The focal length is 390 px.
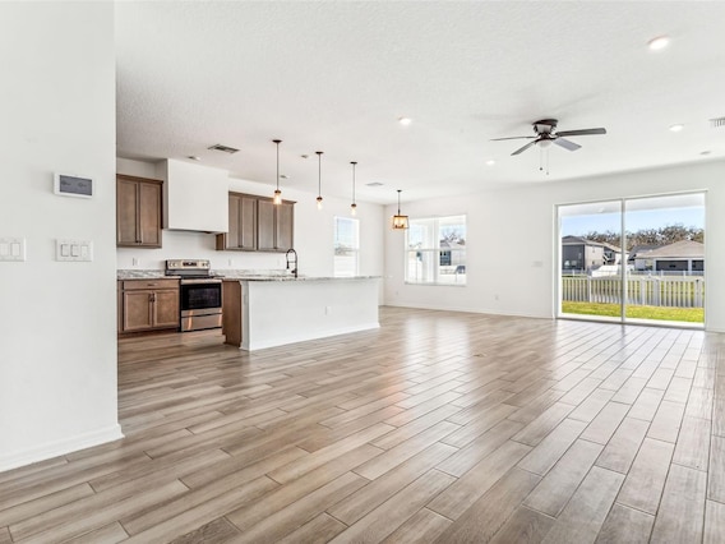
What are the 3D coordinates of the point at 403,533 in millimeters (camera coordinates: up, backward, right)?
(-1073, -1617, 172)

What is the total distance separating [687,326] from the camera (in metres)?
6.92

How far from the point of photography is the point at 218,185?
283 inches

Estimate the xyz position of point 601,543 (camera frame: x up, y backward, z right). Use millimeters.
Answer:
(-1078, -1553, 952)

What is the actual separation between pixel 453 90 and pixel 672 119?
2.89 metres

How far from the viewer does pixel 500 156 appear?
624cm

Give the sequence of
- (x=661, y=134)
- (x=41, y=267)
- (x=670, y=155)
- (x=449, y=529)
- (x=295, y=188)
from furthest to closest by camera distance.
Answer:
(x=295, y=188) > (x=670, y=155) > (x=661, y=134) > (x=41, y=267) > (x=449, y=529)

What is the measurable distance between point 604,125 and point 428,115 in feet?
7.47

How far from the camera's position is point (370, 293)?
22.8ft

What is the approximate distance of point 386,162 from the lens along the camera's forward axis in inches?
262

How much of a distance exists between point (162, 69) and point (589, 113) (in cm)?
445

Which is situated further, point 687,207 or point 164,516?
point 687,207

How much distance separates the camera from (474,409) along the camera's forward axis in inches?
119

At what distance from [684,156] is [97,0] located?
7779 millimetres

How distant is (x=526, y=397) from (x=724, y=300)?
5.66m

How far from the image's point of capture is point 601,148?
228 inches

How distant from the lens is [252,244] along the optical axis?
25.8 ft

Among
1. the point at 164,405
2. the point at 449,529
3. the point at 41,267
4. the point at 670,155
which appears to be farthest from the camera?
the point at 670,155

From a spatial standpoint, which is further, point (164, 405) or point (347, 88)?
point (347, 88)

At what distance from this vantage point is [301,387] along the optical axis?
3.57 metres

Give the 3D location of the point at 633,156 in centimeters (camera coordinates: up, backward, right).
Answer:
(184, -622, 433)

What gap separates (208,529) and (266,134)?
4627mm
